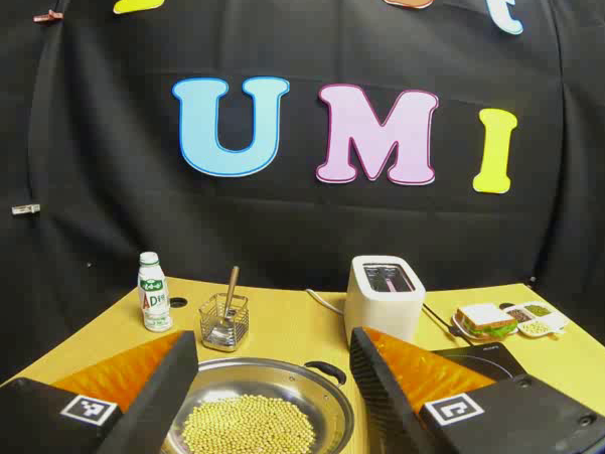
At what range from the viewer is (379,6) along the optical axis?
2.379 feet

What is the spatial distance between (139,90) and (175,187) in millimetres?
358

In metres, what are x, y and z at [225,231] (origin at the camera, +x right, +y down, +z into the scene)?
(-0.220, 0.016, 0.911)

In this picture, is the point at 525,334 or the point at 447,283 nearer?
the point at 525,334

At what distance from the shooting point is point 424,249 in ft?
3.14

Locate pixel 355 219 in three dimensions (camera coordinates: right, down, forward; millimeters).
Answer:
(155, -21, 922)

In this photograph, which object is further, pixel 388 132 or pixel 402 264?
pixel 388 132

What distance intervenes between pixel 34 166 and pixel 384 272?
1085mm

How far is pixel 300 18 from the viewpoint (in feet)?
2.42

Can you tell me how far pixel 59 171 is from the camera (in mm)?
808

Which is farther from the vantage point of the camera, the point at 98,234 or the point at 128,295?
the point at 98,234

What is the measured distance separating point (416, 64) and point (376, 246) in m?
0.62

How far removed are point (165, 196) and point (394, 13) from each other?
0.93 metres

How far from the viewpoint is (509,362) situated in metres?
0.45

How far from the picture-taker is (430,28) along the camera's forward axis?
0.75 metres

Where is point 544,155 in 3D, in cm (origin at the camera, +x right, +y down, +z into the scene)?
(87.2, -24.7, 88.5)

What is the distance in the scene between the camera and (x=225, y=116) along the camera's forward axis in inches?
32.22

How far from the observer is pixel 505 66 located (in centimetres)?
78.6

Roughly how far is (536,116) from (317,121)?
788 mm

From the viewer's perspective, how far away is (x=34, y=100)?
27.71 inches

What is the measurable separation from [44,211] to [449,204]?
1.30 m
